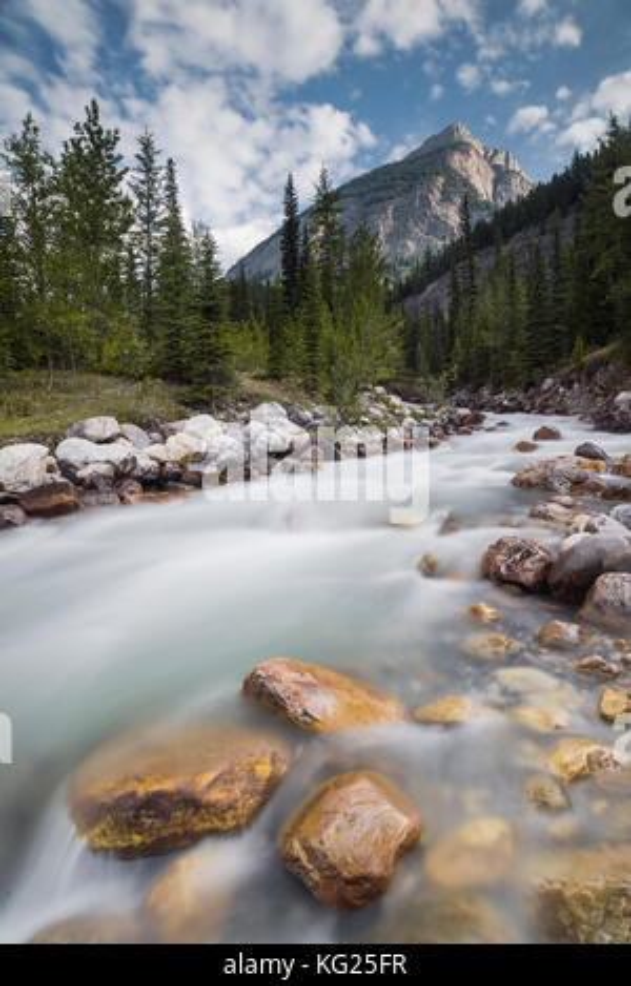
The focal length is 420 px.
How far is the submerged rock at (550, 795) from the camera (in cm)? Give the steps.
Edge pixels: (526, 794), (567, 794)
Real size ≈ 23.7 cm
Apparent size = 567 − 526 = 41 px
Depth = focal length × real size / apparent size = 420 × 23.7 / 41 = 242.8 cm
